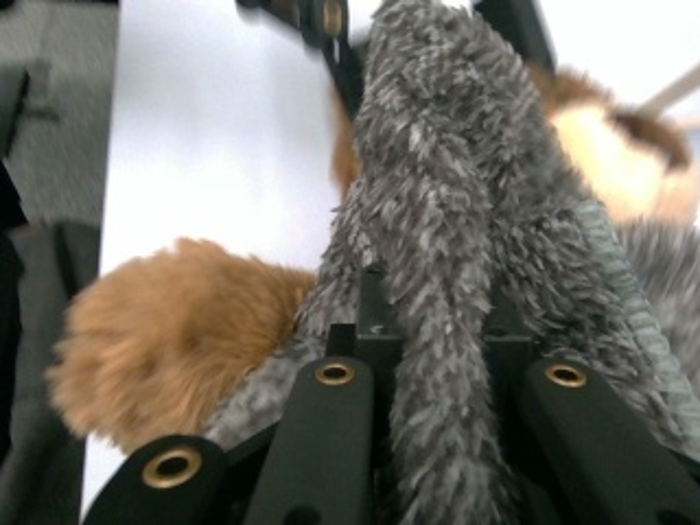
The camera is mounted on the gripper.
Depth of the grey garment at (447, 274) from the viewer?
Roughly 78 mm from the viewpoint.
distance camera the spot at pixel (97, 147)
The spot at pixel (97, 147) sits about 1164 mm away.
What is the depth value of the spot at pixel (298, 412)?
The camera is 63 mm from the spot at pixel (298, 412).
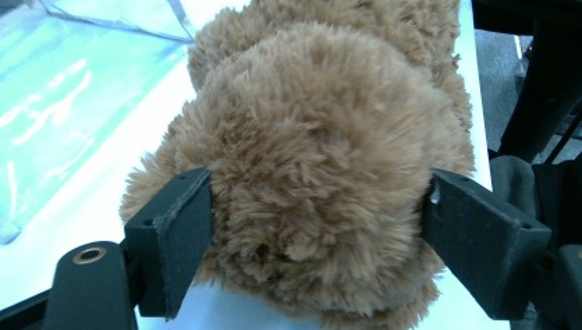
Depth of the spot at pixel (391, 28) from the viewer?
Roughly 127 mm from the viewpoint.
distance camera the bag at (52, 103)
The bag at (52, 103) sits about 270 mm away.
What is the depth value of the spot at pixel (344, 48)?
The camera is 91 mm from the spot at pixel (344, 48).
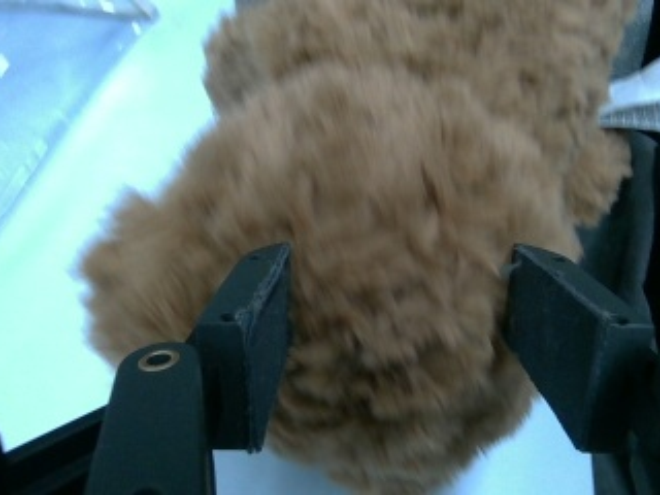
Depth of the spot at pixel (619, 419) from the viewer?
Roughly 69 mm from the viewpoint.
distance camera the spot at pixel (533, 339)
The spot at pixel (533, 339) sits about 87 mm away.
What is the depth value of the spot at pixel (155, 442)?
The camera is 50 mm from the spot at pixel (155, 442).
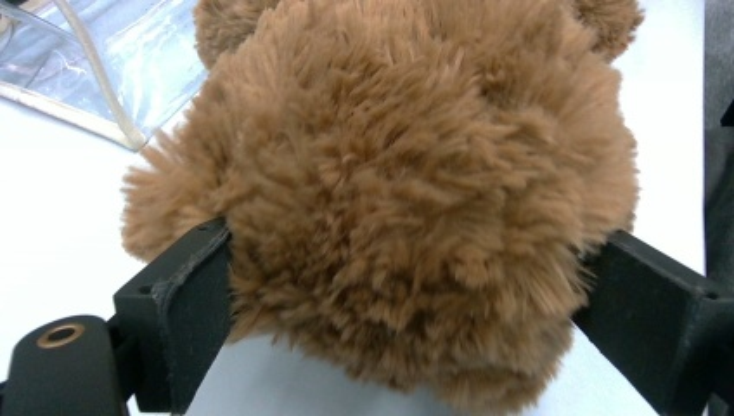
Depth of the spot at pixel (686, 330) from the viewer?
Roughly 62 mm from the viewpoint.
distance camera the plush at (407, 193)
The plush at (407, 193) sits about 77 mm away.
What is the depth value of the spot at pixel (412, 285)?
The camera is 78 mm from the spot at pixel (412, 285).
